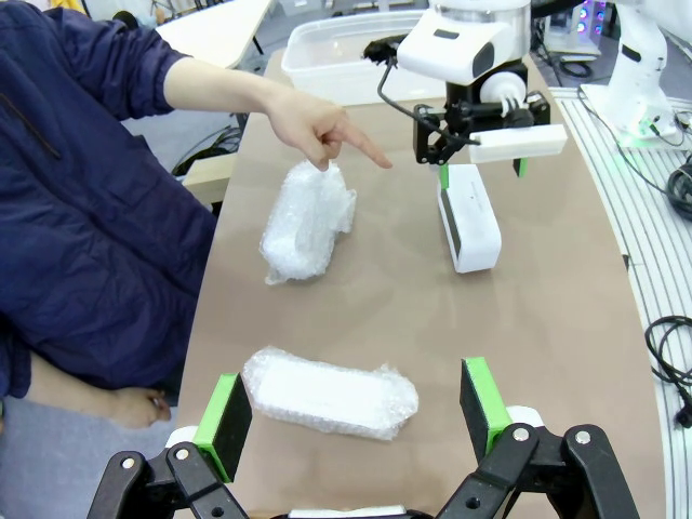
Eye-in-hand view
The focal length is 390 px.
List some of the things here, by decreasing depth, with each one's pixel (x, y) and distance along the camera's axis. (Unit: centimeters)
white table: [221, 35]; 100.3 cm
clear plastic bin: [322, 58]; 76.5 cm
white table: [656, 242]; 59.1 cm
bubble-wrapped package: [313, 205]; 47.6 cm
white rectangular device: [470, 223]; 43.9 cm
bubble-wrapped package: [281, 385]; 36.9 cm
white rectangular device: [537, 141]; 26.1 cm

